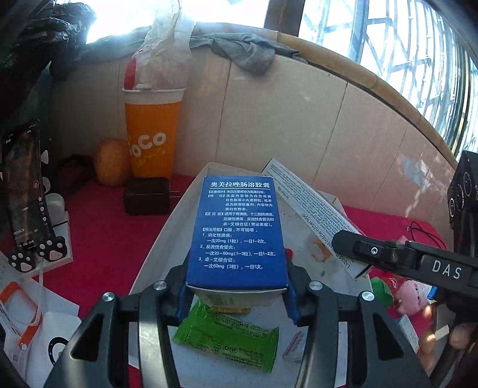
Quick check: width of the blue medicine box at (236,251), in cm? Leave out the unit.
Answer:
4.8
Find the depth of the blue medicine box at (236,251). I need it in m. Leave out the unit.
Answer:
0.091
